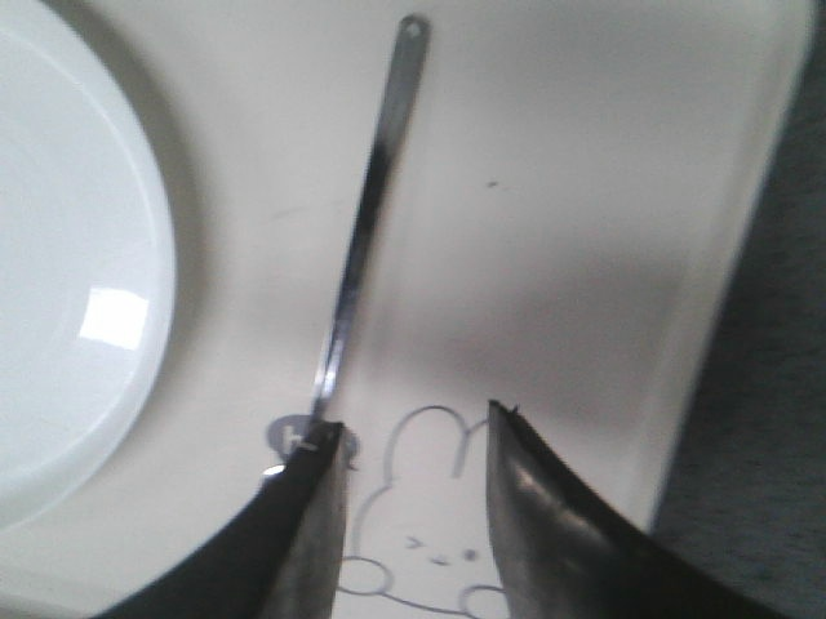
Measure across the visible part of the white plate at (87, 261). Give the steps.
Physical size ≈ 12.8 cm
Edges: (87, 48), (87, 477)
Size in the image = 477 − 48 = 429 px
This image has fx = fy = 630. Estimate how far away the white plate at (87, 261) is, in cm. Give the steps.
Depth = focal length × physical size / size in the image = 630 × 12.8 / 429 = 18.8 cm
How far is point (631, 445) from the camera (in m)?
0.209
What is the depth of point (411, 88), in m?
0.196
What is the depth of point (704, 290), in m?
0.200
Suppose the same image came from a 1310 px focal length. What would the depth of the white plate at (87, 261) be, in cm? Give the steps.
Depth = focal length × physical size / size in the image = 1310 × 12.8 / 429 = 39.1 cm
